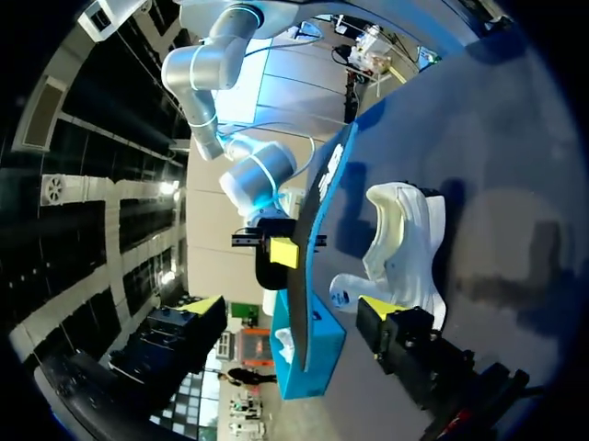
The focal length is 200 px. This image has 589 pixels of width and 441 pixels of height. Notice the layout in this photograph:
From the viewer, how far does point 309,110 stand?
2.086 m

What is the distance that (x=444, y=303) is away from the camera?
0.665 feet

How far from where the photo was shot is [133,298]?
4.218 meters

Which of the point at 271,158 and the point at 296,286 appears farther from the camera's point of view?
the point at 271,158

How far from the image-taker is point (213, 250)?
95.35 inches

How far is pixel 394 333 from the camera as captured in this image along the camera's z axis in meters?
0.063

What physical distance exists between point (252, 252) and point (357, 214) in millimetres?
2156

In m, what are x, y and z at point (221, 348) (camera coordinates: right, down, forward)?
(-1.333, 2.346, 2.967)

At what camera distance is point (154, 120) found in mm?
3714

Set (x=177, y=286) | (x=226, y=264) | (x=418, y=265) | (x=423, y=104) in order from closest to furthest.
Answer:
(x=418, y=265)
(x=423, y=104)
(x=226, y=264)
(x=177, y=286)

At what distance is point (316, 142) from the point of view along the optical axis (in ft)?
7.109

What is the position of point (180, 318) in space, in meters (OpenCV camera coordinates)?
(-0.048, 0.041, 0.068)

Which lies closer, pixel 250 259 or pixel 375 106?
pixel 375 106

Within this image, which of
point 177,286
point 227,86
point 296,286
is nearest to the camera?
point 296,286

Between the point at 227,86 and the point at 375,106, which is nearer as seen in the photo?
the point at 227,86

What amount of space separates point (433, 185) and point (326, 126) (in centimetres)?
222.7

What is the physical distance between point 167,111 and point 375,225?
6.285 metres

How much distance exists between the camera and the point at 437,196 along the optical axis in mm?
250

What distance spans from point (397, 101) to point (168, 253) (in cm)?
764.5

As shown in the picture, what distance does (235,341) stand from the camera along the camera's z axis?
3171 millimetres

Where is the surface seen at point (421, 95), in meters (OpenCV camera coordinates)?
(0.265, -0.265, 0.262)

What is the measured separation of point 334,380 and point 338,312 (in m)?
0.227

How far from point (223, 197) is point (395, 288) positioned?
227.7cm
